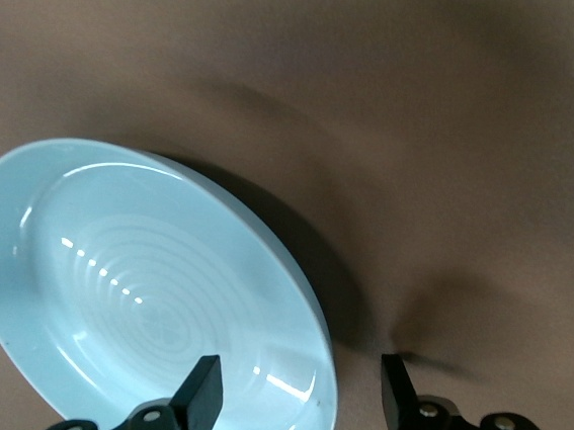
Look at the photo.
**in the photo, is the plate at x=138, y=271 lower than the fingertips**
no

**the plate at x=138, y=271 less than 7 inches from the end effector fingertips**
yes

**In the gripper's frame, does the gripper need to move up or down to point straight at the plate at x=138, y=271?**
up

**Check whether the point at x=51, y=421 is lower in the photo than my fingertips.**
yes

